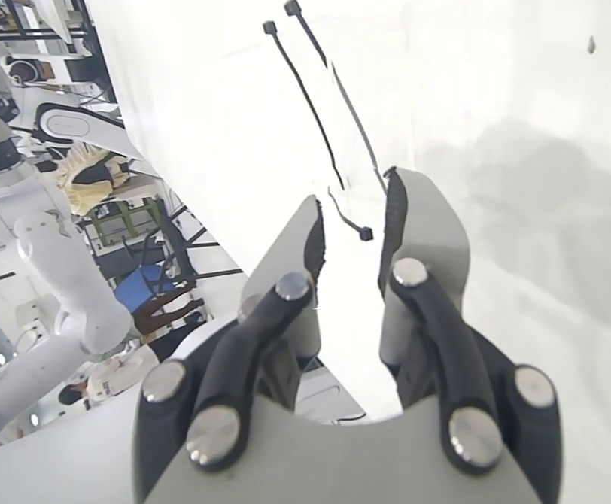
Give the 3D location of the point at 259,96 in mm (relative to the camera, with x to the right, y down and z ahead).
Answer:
(-34, -120, 253)

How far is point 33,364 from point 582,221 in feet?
3.044

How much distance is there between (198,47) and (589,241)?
353 millimetres

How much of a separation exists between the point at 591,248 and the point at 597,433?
3.01 inches

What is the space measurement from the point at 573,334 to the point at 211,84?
0.348 m

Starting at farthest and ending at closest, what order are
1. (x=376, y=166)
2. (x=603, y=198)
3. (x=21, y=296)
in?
(x=21, y=296) > (x=376, y=166) > (x=603, y=198)

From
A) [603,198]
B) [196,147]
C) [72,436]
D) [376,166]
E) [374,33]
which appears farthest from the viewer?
[72,436]

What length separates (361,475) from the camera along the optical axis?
5.7 cm

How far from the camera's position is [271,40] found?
8.02 inches

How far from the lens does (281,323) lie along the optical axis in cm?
8.2

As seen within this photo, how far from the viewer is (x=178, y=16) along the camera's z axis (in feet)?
1.054

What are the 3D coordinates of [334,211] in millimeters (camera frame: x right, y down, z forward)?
(21, -28, 219)

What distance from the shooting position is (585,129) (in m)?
0.077

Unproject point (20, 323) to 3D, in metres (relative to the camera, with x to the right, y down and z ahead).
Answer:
(-3.355, 0.767, 5.162)

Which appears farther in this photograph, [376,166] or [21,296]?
[21,296]

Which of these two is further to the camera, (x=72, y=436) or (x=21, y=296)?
(x=21, y=296)

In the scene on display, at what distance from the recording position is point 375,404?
0.281 m

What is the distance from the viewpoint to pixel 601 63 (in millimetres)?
67

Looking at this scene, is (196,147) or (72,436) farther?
(72,436)

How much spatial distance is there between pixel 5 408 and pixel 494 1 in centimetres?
96.4

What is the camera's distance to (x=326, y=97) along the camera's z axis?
17.8 centimetres

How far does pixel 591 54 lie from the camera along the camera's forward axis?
68 millimetres

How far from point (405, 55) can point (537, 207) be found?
80 millimetres
